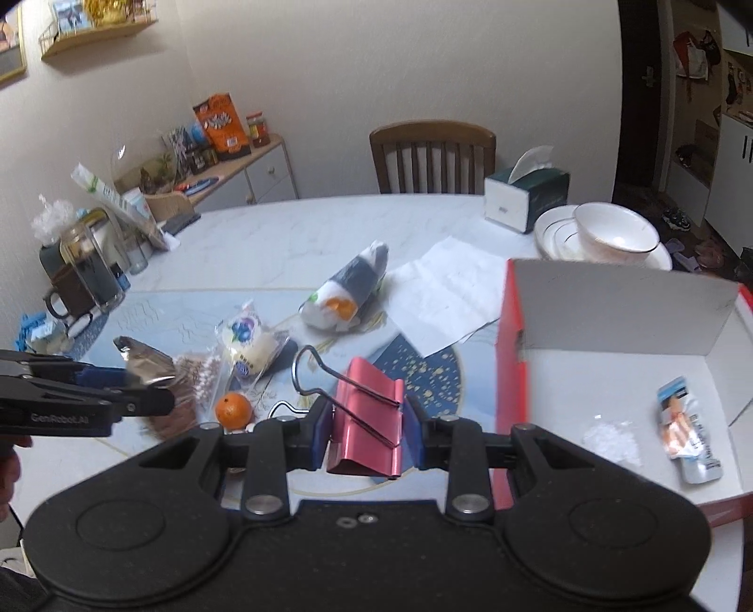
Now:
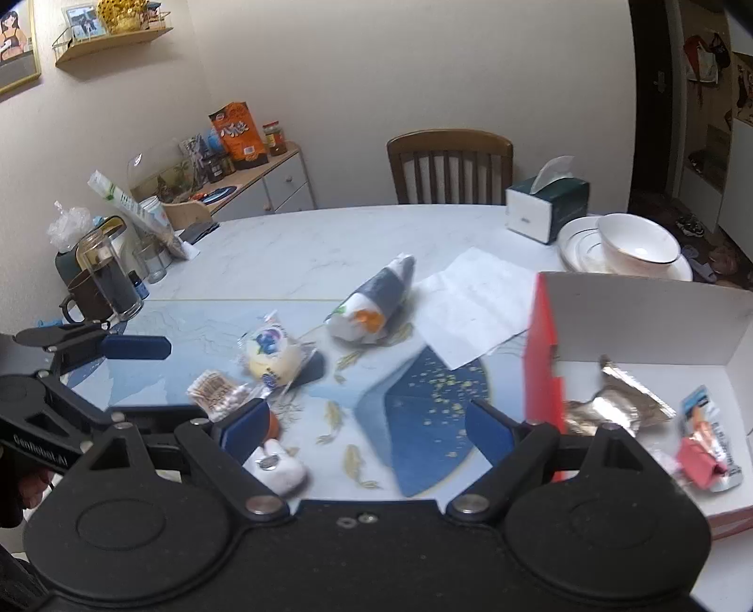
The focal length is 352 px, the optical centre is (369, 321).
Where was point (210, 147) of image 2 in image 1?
[194, 138]
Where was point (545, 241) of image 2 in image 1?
[522, 231]
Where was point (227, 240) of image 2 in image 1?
[208, 231]
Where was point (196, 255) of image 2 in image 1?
[176, 246]
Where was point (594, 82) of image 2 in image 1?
[579, 74]
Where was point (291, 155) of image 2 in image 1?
[274, 146]
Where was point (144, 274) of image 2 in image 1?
[126, 265]
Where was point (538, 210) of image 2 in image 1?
[515, 199]
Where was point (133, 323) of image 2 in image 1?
[115, 315]
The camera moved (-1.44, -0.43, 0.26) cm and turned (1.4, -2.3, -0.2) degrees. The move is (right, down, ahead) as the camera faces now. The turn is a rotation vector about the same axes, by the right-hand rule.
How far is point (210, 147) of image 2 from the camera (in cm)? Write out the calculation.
In image 1: (194, 138)
Lens distortion: too large to triangulate
Depth by eye ≈ 115.7 cm
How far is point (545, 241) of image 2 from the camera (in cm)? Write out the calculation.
In image 1: (522, 231)
Lens distortion: too large to triangulate
Depth by eye ≈ 49.0 cm
